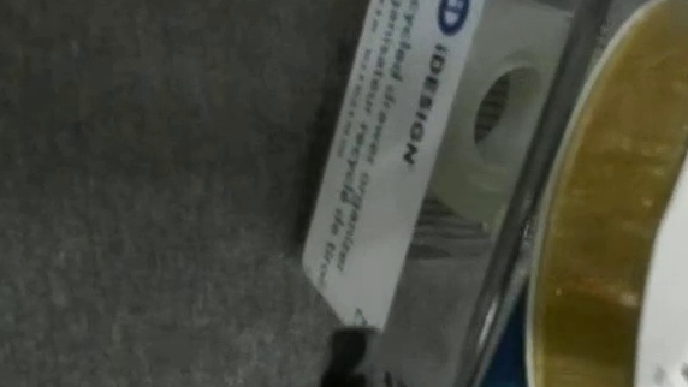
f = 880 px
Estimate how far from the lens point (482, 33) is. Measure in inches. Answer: 6.3 in, roughly.
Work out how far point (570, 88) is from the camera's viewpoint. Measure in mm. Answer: 139 mm, roughly.
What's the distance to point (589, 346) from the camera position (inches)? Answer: I'd say 5.1 in.
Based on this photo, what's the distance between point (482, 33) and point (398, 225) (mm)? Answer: It comes to 40 mm.
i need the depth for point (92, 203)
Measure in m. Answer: I'd say 0.189 m.
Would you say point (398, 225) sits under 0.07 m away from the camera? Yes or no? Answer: no
